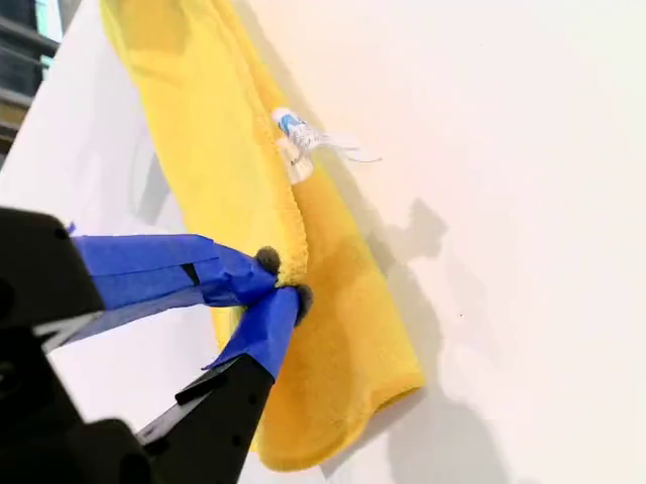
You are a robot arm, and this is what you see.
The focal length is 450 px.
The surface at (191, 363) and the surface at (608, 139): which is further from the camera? the surface at (191, 363)
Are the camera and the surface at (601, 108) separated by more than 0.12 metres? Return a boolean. true
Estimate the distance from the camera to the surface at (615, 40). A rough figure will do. 0.17 metres
